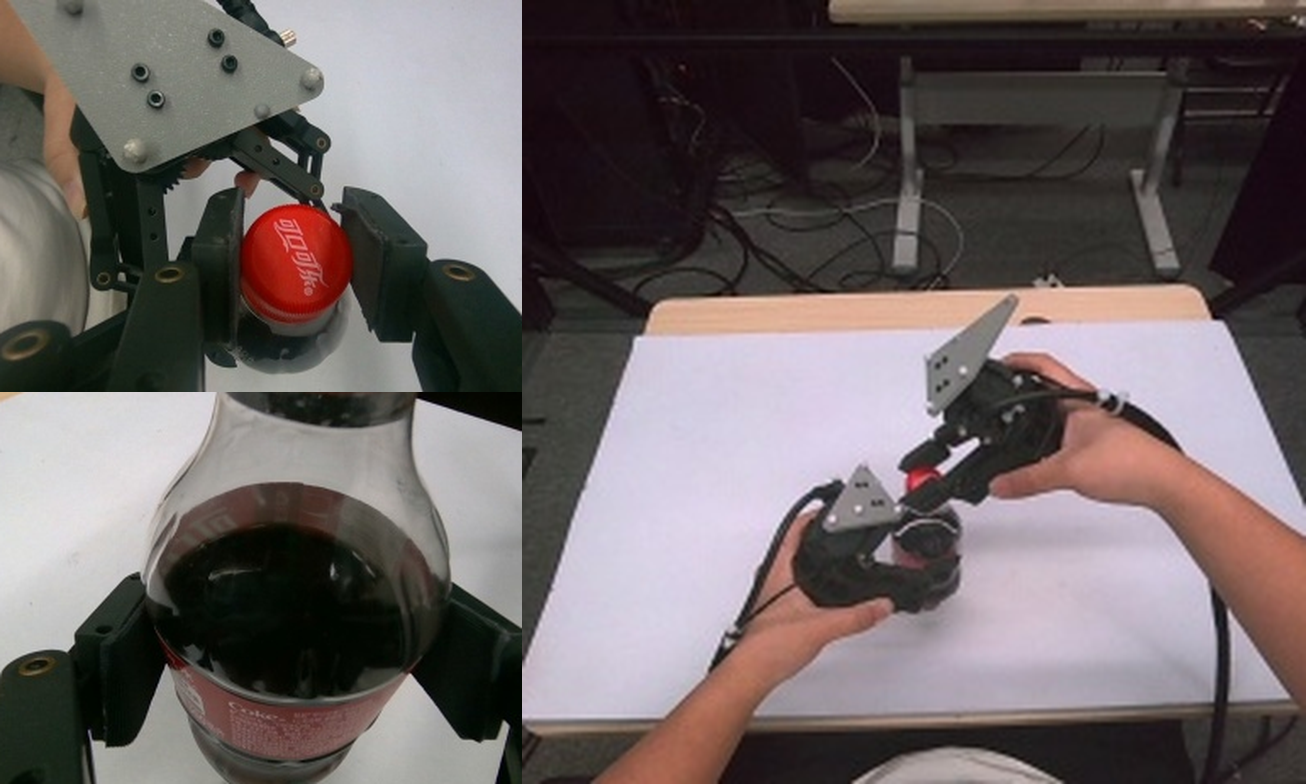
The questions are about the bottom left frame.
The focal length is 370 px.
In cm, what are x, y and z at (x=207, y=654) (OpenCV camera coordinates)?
(-1.0, 1.3, 7.1)

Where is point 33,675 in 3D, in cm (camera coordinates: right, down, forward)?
(-4.3, 1.6, 6.8)

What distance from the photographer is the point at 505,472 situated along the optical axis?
1.038ft

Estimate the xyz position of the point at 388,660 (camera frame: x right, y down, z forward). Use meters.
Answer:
(0.025, 0.014, 0.072)

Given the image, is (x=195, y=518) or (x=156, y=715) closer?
(x=195, y=518)

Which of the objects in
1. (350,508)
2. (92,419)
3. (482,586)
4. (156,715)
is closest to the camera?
(350,508)

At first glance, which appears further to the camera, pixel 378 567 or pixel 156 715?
pixel 156 715

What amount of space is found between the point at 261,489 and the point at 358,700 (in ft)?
0.145

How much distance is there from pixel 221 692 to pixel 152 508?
0.236m

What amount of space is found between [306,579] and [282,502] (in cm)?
1.4

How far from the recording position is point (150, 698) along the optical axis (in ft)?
0.297

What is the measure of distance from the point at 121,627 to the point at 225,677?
0.026m

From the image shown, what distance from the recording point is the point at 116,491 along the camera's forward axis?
0.951 feet

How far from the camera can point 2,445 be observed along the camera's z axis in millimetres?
314

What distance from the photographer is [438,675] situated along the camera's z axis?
0.093 m

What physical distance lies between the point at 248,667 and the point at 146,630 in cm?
3.2

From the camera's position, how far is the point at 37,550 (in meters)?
0.249

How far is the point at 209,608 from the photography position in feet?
0.230

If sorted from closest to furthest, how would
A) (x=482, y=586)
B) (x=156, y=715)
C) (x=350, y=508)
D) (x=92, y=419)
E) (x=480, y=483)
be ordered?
(x=350, y=508)
(x=156, y=715)
(x=482, y=586)
(x=480, y=483)
(x=92, y=419)

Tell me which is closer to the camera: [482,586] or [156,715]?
[156,715]

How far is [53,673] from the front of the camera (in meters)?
0.068

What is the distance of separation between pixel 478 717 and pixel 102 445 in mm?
344

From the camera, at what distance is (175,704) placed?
0.638ft
